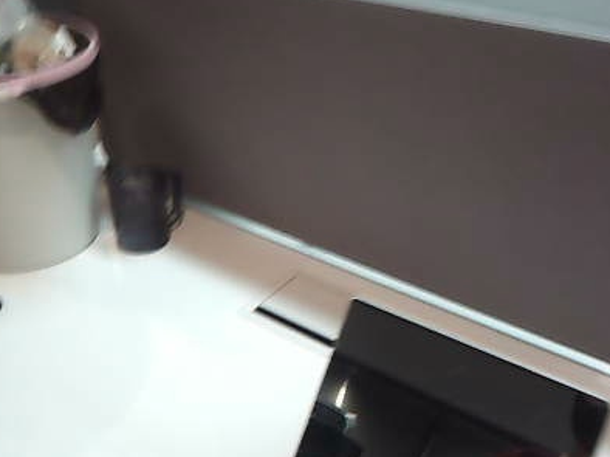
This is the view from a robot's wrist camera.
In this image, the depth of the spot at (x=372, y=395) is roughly 0.526 metres.
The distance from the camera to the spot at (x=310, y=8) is 0.756 metres.
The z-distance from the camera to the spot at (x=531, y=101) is 0.658 metres.
